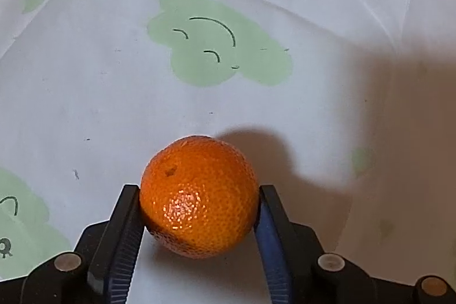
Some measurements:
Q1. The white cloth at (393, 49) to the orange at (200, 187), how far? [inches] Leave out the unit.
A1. 4.9

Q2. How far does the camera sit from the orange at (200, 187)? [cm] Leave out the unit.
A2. 10.0

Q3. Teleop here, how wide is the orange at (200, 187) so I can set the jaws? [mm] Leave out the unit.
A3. 36

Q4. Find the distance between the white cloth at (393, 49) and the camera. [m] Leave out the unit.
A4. 0.159

